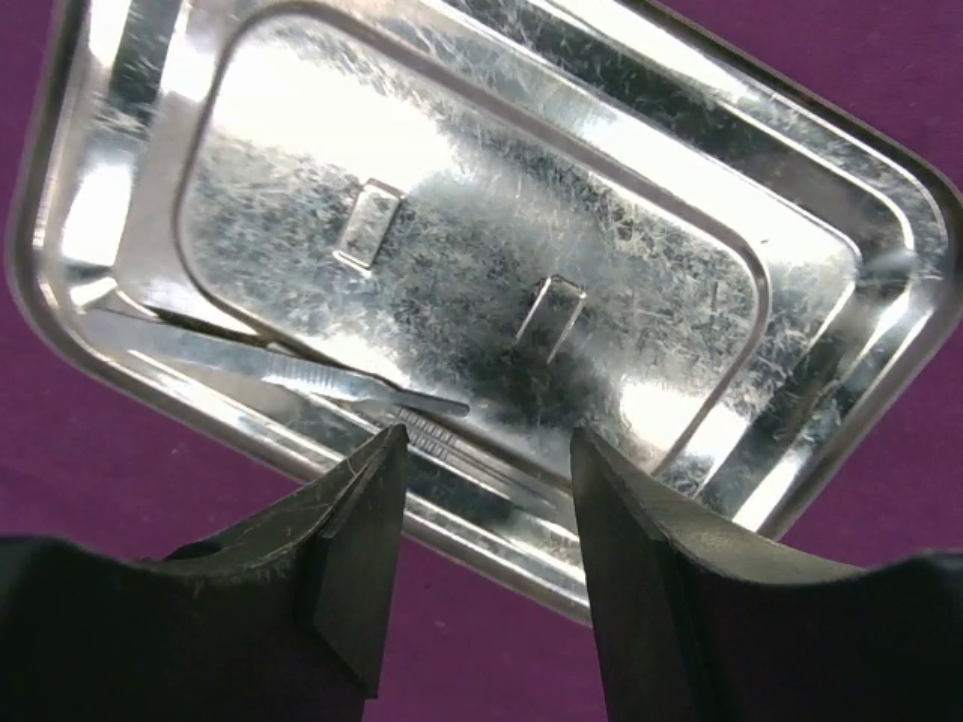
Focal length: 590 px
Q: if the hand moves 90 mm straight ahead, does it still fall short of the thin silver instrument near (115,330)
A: no
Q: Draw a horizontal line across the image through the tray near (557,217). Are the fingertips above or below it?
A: below
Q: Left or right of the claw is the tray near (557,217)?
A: right
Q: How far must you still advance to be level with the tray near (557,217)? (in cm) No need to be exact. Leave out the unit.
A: 6
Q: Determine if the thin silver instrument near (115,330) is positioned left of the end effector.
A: yes
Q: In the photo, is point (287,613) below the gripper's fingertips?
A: yes
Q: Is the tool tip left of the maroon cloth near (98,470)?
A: no
